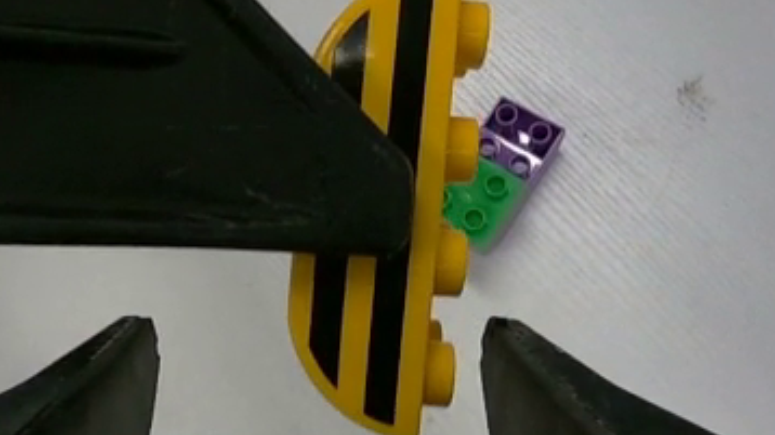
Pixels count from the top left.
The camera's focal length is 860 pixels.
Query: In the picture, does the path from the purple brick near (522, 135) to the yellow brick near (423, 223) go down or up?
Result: down
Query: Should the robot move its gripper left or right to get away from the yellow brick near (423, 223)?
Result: left
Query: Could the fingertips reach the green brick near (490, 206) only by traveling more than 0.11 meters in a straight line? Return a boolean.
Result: true
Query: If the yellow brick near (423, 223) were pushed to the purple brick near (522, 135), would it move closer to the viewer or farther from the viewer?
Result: farther
